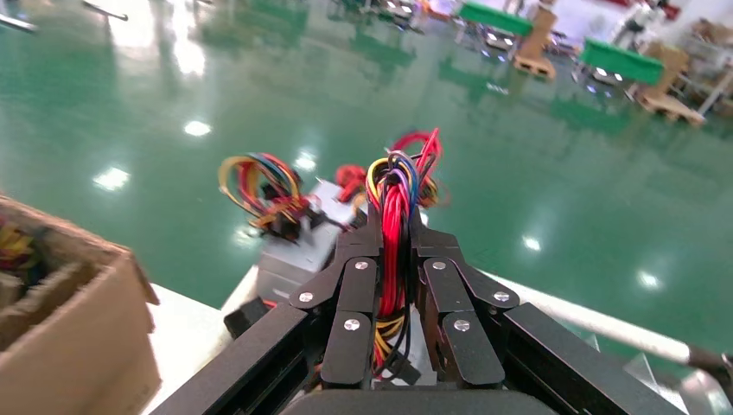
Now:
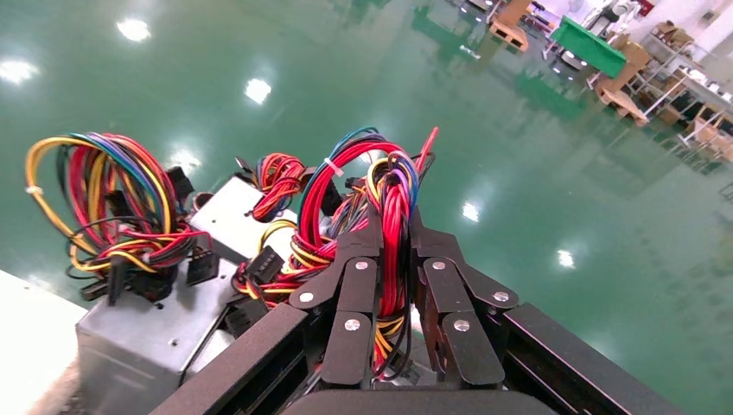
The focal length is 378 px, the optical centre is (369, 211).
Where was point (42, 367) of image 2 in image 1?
[201, 349]
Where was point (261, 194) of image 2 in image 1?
[341, 187]
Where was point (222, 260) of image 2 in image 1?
[326, 221]
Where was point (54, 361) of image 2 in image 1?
[207, 345]
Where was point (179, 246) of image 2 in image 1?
[305, 207]
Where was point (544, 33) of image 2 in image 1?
[570, 57]
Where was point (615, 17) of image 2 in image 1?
[641, 28]
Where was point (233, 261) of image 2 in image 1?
[333, 224]
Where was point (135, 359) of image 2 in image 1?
[289, 271]
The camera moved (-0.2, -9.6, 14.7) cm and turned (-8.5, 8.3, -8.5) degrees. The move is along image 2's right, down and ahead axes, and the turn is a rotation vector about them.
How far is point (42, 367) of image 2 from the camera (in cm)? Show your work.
In image 1: (201, 349)
Lens distortion: small
Without the rotation = (201, 349) rotated by (8.5, -8.3, 8.5) degrees = (123, 266)
Shift in y = 266 - 367 = -101 px
Pixels from centre = 266 - 211 = 55 px
Depth = (focal length * move down - pixels from centre * move ahead) / shift = (378 * (-9.6) - 55 * 14.7) / (-101) = (-3628.8 - 808.5) / (-101) = -4437.3 / (-101) = 43.9 cm
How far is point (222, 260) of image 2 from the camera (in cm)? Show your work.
In image 1: (326, 221)
Lens distortion: small
Without the rotation = (326, 221) rotated by (8.5, -8.3, 8.5) degrees = (272, 153)
Shift in y = 153 - 260 = -107 px
Pixels from centre = 153 - 211 = -58 px
Depth = (focal length * move down - pixels from centre * move ahead) / shift = (378 * (-9.6) - (-58) * 14.7) / (-107) = (-3628.8 - (-852.6)) / (-107) = -2776.2 / (-107) = 25.9 cm
